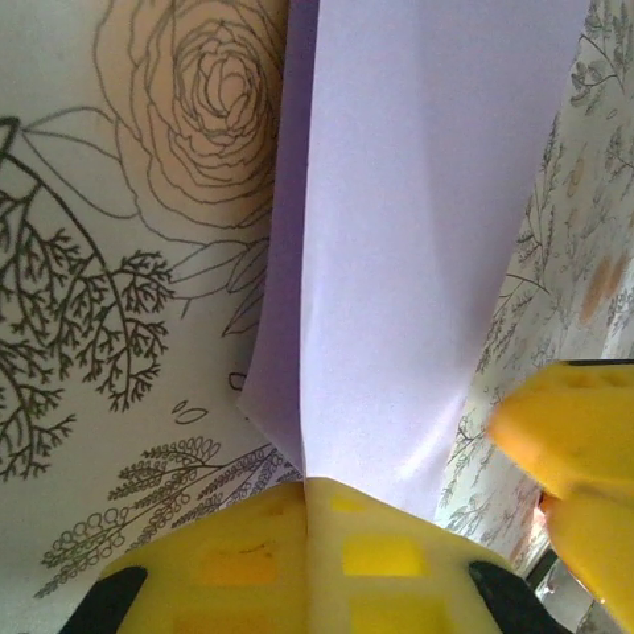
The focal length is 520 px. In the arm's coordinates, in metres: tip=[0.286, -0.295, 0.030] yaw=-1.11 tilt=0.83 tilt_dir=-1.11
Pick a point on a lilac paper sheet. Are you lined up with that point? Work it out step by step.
Lilac paper sheet: at (435, 102)
Where the gripper would land, going straight down: (255, 471)
Gap right in the image ≈ 0.051 m
Gap up in the image ≈ 0.065 m
Image right, in the arm's axes = (cos(yaw), sin(yaw)) = (cos(-1.11), sin(-1.11)) = (0.445, -0.896)
Image up, in the arm's axes = (-sin(yaw), cos(yaw)) = (0.896, 0.445)
Move = gap right × image right + gap up × image up = 0.051 × (0.445, -0.896) + 0.065 × (0.896, 0.445) = (0.081, -0.017) m
Goal = tip + move = (0.286, -0.295) + (0.081, -0.017) = (0.367, -0.312) m
Length of the move = √(0.081² + (-0.017)²) = 0.083 m
Lined up (within 0.02 m)? 0.083 ≥ 0.02, so no
